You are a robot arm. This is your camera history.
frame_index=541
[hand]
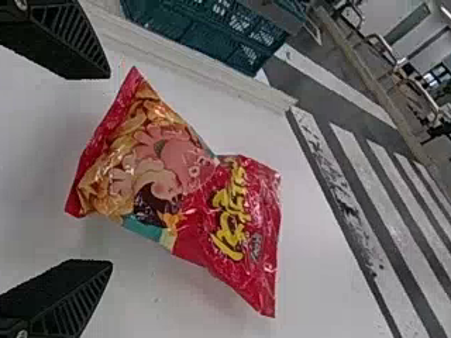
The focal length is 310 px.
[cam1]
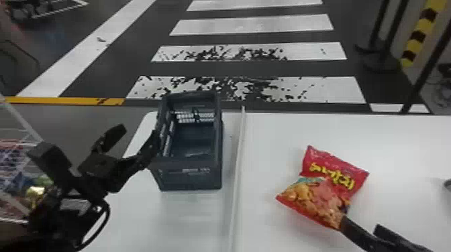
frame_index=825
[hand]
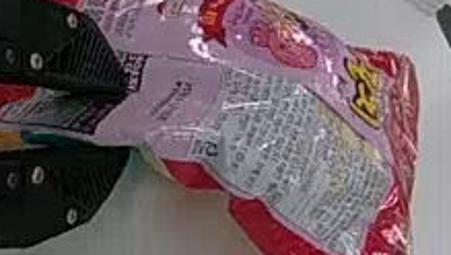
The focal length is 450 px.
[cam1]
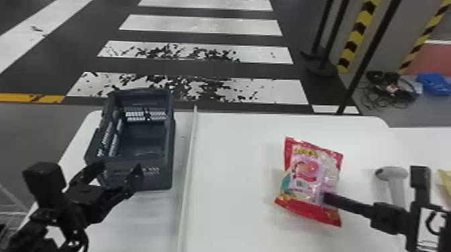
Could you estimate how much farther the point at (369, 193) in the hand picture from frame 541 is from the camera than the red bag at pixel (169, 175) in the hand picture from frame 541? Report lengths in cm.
The distance from the camera to the point at (369, 193) in the hand picture from frame 541 minus the distance to the red bag at pixel (169, 175) in the hand picture from frame 541 comes out to 270 centimetres.
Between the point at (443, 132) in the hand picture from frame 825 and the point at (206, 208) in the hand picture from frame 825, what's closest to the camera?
Comparing the point at (443, 132) in the hand picture from frame 825 with the point at (206, 208) in the hand picture from frame 825, the nearer to the camera is the point at (206, 208) in the hand picture from frame 825.
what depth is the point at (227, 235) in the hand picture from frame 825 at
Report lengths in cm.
The depth of the point at (227, 235) in the hand picture from frame 825 is 24 centimetres.
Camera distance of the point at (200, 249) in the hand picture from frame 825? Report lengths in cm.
The point at (200, 249) in the hand picture from frame 825 has a depth from the camera of 23 centimetres.
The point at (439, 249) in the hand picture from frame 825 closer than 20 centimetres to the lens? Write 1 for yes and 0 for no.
0
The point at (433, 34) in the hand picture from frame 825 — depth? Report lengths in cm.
The point at (433, 34) in the hand picture from frame 825 appears at a camera distance of 55 centimetres.
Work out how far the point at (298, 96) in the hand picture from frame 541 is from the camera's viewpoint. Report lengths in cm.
The distance from the camera to the point at (298, 96) in the hand picture from frame 541 is 319 centimetres.
